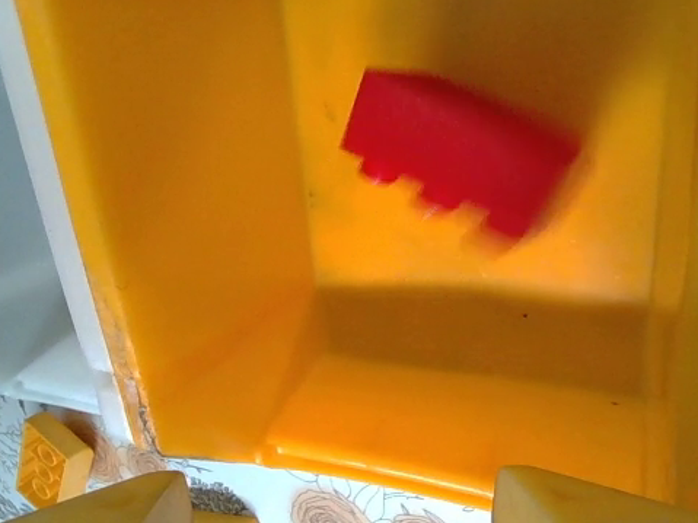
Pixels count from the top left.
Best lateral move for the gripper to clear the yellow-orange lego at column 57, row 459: right.
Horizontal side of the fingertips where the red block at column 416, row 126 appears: right
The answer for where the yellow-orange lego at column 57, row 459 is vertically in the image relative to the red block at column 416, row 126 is down.
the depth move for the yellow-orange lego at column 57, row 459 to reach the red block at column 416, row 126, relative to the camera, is closer
